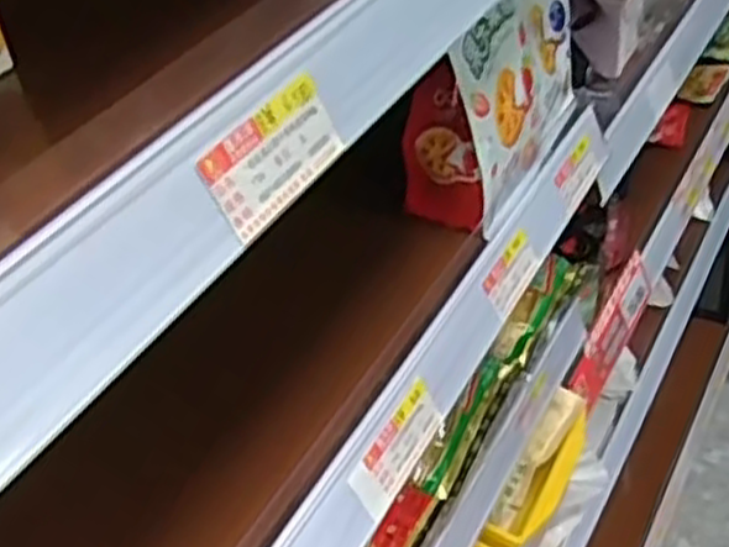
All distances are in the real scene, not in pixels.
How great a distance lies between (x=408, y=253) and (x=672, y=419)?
48.30 inches

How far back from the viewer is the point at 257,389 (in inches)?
29.40

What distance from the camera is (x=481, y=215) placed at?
23.37 inches

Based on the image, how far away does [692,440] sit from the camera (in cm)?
177.4

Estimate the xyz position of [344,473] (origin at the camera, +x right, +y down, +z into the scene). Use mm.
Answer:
(-10, 96, 461)

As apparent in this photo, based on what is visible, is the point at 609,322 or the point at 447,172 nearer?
the point at 447,172

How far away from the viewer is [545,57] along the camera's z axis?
2.158 feet

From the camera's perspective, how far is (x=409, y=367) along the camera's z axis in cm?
50.9

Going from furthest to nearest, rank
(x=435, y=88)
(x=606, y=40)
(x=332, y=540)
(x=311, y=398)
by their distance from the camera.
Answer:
(x=606, y=40) > (x=311, y=398) > (x=435, y=88) > (x=332, y=540)

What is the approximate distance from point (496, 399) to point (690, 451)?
1.22 metres

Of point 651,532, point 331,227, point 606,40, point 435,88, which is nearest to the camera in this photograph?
point 435,88

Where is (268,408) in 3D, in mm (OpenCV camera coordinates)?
(-74, 104, 753)

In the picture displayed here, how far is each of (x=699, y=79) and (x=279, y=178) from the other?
3.729 ft

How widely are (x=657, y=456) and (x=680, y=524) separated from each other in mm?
125

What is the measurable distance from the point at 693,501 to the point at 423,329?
1.33 m

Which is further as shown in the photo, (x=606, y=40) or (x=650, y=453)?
(x=650, y=453)

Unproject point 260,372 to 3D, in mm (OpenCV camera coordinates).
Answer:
(-78, 75, 740)

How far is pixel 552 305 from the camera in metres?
0.77

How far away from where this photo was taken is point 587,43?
83.5 cm

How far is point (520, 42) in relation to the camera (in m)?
0.60

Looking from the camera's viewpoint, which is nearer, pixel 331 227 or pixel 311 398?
pixel 331 227

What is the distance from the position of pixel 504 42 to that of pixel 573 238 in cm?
37.3

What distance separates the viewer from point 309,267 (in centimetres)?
68.3
